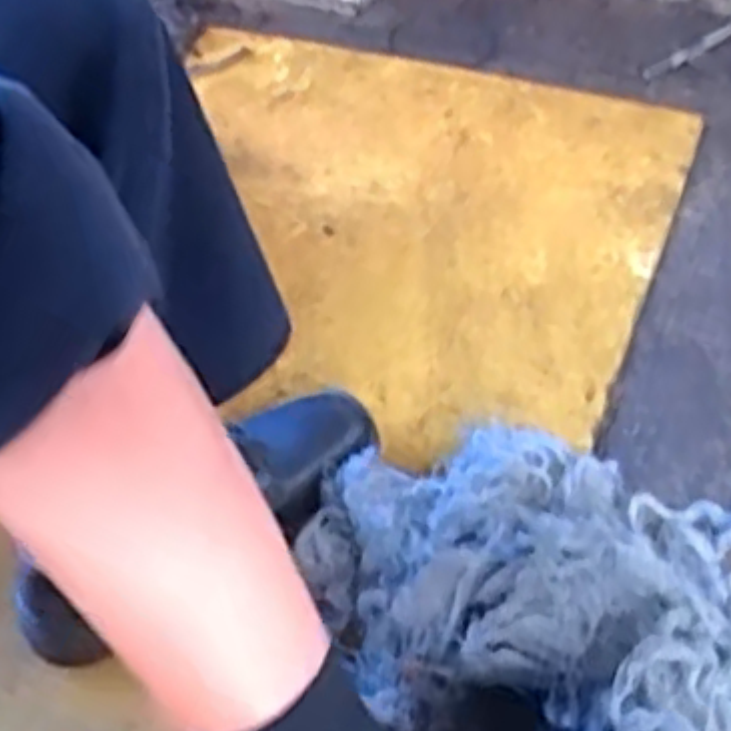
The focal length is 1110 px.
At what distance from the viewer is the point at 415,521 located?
777mm

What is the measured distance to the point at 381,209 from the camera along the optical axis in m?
1.060

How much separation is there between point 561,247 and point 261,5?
0.562 metres

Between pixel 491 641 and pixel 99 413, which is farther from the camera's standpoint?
pixel 491 641

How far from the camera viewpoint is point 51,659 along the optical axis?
2.609 feet

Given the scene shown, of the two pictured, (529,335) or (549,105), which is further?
(549,105)

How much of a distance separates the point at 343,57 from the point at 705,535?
67.8 cm

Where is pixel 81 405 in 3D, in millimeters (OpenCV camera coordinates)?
(-81, 10, 333)

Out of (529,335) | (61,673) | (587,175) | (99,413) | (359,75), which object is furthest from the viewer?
(359,75)

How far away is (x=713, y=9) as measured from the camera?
3.883 feet

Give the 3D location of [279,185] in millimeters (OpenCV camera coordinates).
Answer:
(-85, -178, 1099)

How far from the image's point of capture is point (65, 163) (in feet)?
1.080

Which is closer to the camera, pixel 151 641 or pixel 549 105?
pixel 151 641

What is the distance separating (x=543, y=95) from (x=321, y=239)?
0.965 feet

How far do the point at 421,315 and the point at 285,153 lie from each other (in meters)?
0.266

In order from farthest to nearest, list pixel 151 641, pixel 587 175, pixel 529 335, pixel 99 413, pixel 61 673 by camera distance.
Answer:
pixel 587 175
pixel 529 335
pixel 61 673
pixel 151 641
pixel 99 413

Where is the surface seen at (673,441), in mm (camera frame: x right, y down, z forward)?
(239, 59, 862)

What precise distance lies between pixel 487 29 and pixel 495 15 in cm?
2.2

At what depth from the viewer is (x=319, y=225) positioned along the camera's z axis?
3.477 ft

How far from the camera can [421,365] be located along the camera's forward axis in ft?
3.085

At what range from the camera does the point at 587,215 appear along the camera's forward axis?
1019mm

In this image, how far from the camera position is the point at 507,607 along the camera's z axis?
0.682 metres

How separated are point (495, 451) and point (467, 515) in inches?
2.21
